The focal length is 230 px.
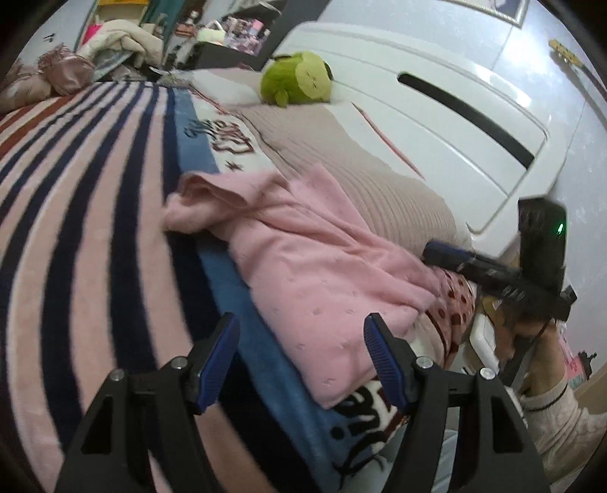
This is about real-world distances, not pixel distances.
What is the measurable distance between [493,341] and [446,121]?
631mm

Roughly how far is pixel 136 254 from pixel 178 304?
0.067m

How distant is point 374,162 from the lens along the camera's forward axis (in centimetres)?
49.3

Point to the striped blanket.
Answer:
(95, 228)

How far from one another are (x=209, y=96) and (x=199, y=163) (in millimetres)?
596

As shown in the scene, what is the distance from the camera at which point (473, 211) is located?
0.527 m

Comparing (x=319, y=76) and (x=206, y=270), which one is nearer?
(x=206, y=270)

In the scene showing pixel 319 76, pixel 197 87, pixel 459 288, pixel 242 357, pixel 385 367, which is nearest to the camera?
pixel 385 367

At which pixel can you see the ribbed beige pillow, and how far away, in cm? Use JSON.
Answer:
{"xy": [364, 178], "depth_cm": 33.9}

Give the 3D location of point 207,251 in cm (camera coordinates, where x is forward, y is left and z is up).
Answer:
(22.1, 9.6, 0.5)

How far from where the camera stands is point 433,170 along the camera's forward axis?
0.594 meters

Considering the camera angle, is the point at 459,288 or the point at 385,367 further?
the point at 459,288

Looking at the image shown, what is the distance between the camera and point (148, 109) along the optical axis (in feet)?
1.458

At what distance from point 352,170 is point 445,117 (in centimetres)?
50.6

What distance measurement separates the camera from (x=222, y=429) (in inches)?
4.42

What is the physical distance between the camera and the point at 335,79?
0.780 meters

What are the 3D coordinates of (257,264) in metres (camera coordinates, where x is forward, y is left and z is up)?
(0.198, 0.039, -0.007)

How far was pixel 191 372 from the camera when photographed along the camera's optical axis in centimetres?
7.1

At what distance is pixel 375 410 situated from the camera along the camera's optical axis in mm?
160
